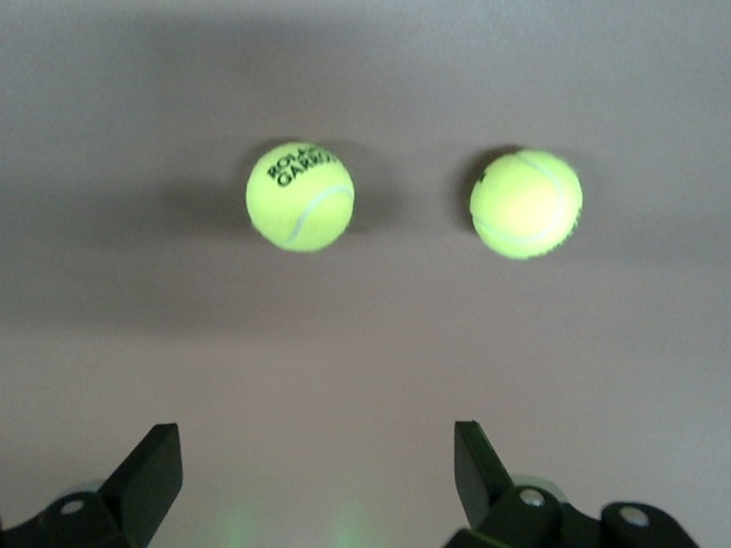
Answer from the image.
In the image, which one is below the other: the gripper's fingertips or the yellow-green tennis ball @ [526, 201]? In the image, the gripper's fingertips are below the yellow-green tennis ball @ [526, 201].
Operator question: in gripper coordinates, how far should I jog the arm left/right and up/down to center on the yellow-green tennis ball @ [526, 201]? The gripper should go 11.6 cm right and 8.1 cm up.
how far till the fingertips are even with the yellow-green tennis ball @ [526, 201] Estimated 11.7 cm.
